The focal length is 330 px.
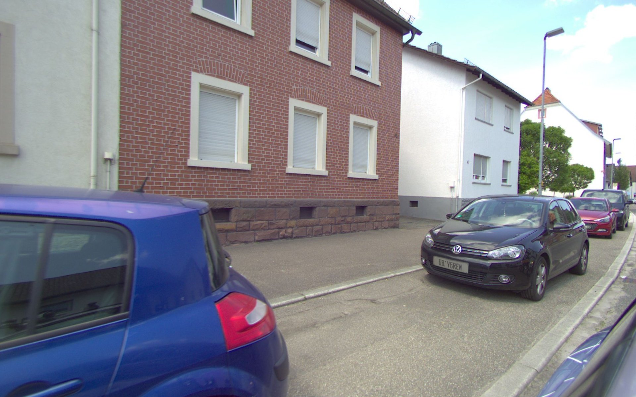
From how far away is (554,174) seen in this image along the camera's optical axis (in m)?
21.9

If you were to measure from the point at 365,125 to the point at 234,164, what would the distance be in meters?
4.99

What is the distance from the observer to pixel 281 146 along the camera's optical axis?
323 inches

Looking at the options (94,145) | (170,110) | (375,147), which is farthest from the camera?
(375,147)

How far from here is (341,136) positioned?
969 cm

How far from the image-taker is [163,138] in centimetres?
633

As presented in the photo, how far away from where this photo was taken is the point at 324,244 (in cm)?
784

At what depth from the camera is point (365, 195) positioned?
34.4 ft

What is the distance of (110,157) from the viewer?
571 centimetres

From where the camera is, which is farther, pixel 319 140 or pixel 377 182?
pixel 377 182

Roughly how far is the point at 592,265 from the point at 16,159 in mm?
10797

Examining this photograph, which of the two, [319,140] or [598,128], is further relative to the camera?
[598,128]

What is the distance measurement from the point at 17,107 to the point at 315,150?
622 centimetres

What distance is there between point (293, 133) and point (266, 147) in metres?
0.92

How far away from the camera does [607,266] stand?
22.9ft

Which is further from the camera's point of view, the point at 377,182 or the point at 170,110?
the point at 377,182

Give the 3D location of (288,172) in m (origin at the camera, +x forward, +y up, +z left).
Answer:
(8.36, 0.55, 0.65)

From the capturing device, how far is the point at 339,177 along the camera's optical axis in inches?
380

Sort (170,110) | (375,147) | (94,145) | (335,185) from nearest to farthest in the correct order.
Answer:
(94,145), (170,110), (335,185), (375,147)

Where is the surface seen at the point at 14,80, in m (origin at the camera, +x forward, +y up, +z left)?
(4.88, 1.63, 4.44)

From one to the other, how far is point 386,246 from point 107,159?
599cm

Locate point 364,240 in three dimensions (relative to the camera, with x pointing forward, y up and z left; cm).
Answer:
(869, -115, -133)

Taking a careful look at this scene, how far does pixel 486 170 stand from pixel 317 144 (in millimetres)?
12002
